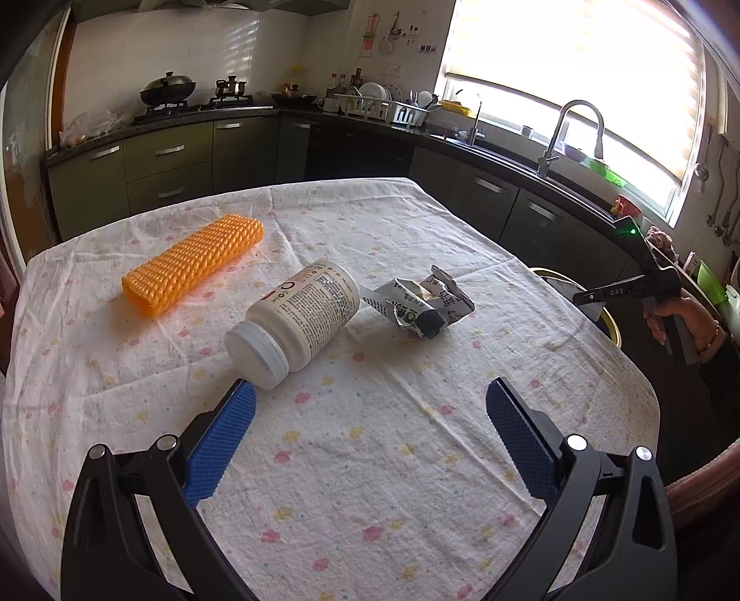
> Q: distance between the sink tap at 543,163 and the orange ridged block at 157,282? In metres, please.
1.274 metres
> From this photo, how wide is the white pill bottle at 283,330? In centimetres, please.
4.3 centimetres
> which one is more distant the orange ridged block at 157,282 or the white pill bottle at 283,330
The orange ridged block
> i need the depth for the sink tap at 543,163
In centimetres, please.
89.9 centimetres
